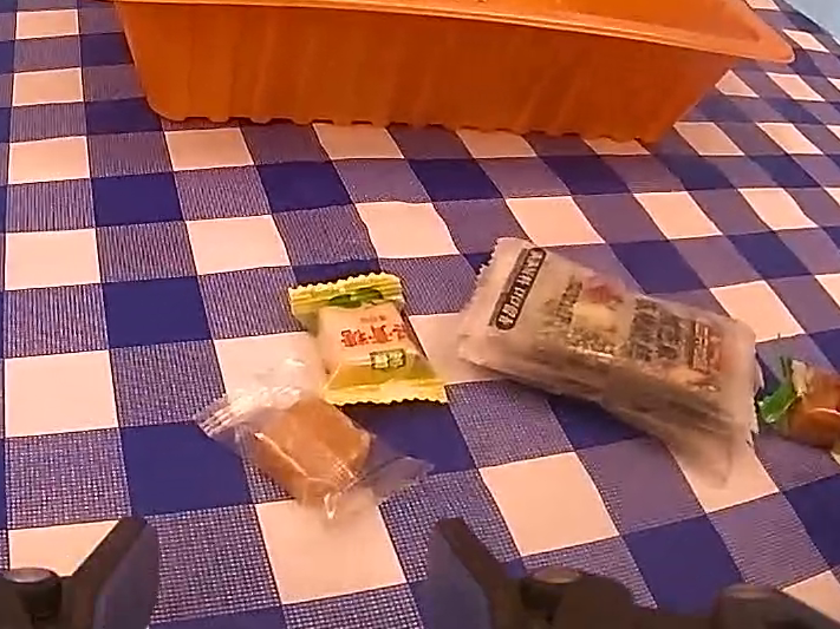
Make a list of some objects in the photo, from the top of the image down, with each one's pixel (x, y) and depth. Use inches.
1. yellow candy packet: [371, 352]; 9.0 in
2. clear plastic snack packet: [685, 377]; 8.5 in
3. clear plastic snack packet: [278, 423]; 8.1 in
4. clear wrapped brown candy: [308, 446]; 8.0 in

